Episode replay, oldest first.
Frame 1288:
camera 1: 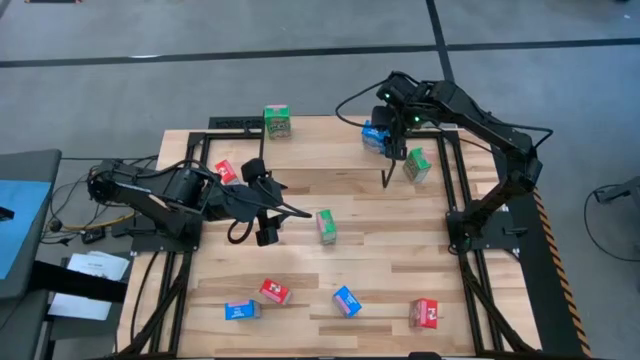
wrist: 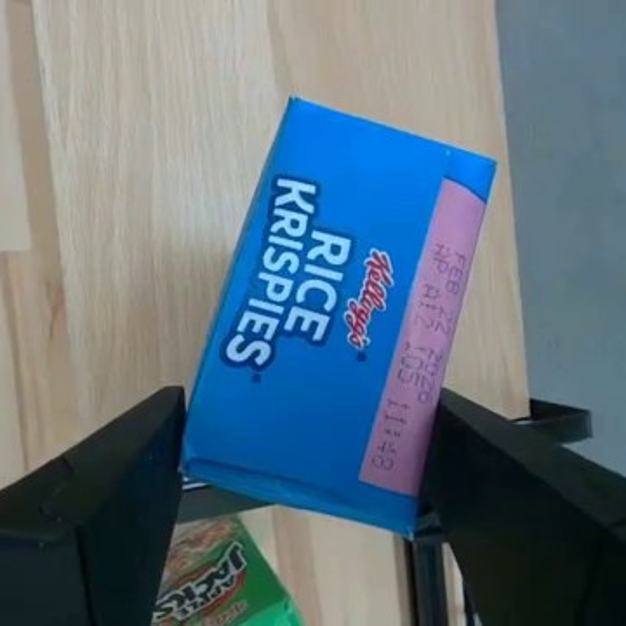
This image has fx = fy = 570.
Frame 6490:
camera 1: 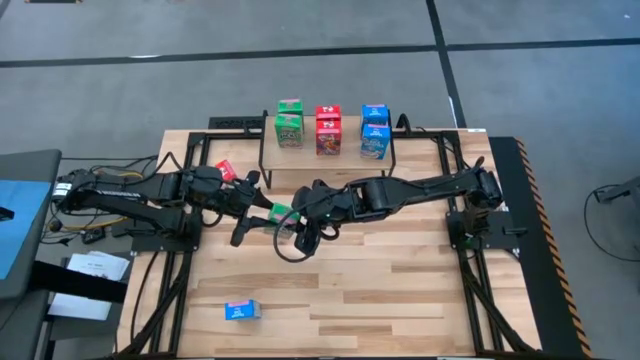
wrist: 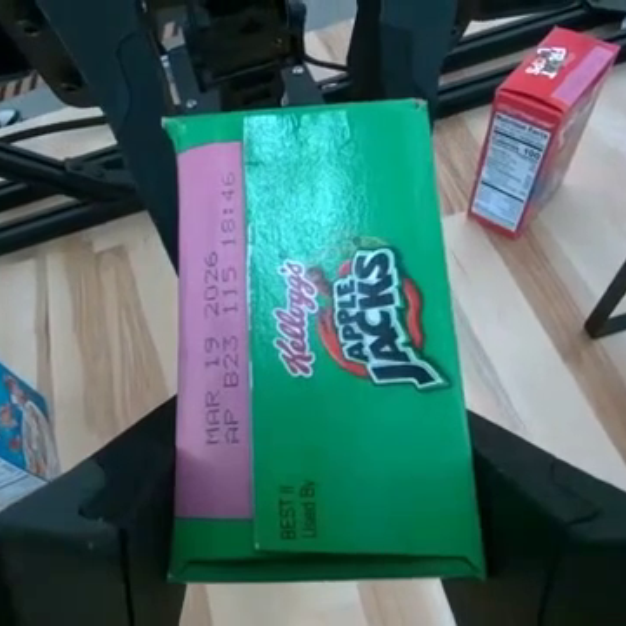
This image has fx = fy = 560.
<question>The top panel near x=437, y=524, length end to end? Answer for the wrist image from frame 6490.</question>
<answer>About 6.6 cm, I think.</answer>
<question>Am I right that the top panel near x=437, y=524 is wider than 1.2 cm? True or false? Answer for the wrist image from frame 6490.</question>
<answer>true</answer>
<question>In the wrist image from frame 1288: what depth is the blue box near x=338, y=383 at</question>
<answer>The camera is 9.4 cm from the blue box near x=338, y=383.</answer>
